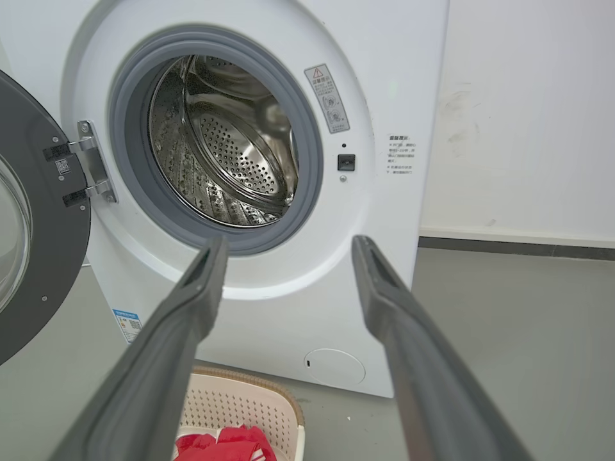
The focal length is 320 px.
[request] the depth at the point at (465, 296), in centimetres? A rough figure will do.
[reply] around 89 centimetres
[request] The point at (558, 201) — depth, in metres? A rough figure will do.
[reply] around 0.94 metres
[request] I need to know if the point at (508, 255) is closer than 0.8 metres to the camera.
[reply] no
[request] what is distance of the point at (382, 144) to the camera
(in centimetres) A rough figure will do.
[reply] around 38 centimetres
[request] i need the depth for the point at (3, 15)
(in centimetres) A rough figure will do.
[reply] around 39 centimetres
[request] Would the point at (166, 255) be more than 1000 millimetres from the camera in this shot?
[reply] no
